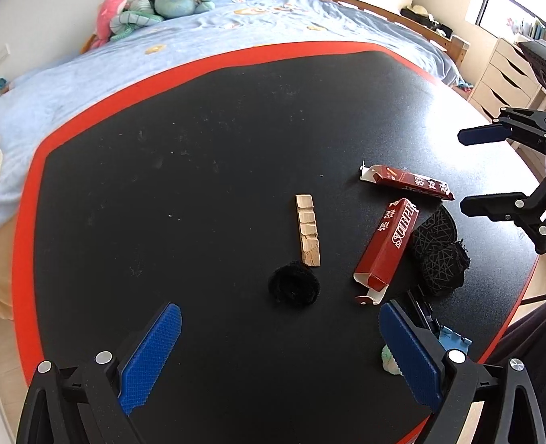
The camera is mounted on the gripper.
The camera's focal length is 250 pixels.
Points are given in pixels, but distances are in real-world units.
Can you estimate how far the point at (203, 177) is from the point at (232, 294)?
The point at (232, 294) and the point at (203, 177) are 10.3 cm apart.

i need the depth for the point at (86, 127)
Seen from the camera, the point at (86, 127) lies at a depth of 25.5 cm.

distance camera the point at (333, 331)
Relative to the camera, the point at (333, 331) sits at a depth of 14.2 cm.

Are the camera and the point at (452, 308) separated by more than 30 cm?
No.

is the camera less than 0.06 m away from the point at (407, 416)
No.

